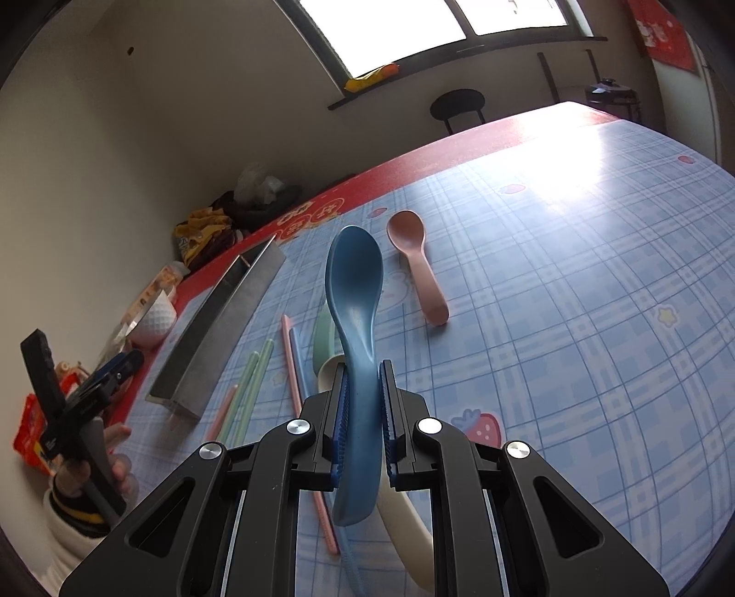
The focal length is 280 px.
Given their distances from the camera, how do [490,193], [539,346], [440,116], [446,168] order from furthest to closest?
[440,116] > [446,168] > [490,193] > [539,346]

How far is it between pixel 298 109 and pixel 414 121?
20.43 inches

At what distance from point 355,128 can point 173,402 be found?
1243 millimetres

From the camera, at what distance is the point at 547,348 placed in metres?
0.130

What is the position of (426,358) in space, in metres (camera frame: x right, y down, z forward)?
(0.039, 0.033, 0.170)

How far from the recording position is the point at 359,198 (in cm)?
45.3

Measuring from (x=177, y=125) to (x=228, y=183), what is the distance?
478mm

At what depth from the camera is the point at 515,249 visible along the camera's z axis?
0.634 feet

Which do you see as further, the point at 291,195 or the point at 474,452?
the point at 291,195

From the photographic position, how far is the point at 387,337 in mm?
200

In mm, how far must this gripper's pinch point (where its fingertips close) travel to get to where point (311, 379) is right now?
89

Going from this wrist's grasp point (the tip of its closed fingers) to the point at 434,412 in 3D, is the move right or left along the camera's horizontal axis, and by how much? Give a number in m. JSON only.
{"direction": "right", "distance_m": 0.038}

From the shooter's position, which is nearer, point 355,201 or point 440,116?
point 355,201

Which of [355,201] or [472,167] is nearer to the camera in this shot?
[472,167]

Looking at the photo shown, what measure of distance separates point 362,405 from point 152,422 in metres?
0.370

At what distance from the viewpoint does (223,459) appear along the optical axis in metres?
0.061

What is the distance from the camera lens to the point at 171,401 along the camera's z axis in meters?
0.216

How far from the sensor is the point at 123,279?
2.458ft

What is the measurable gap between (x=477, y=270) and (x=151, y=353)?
643 mm

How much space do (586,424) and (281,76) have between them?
1.437 meters

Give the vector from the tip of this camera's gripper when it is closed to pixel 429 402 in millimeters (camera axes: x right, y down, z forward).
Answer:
(36, 17, 18)

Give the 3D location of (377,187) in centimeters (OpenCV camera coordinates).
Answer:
(2.6, -19.8, 44.8)

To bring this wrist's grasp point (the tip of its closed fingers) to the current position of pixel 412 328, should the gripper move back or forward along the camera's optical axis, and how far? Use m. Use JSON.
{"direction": "forward", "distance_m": 0.065}

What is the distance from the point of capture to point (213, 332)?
27.8cm

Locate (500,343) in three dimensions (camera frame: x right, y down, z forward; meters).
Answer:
(0.079, 0.022, 0.149)

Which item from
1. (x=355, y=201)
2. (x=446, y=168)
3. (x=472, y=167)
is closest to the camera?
(x=472, y=167)

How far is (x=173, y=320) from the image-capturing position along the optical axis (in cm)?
53.5
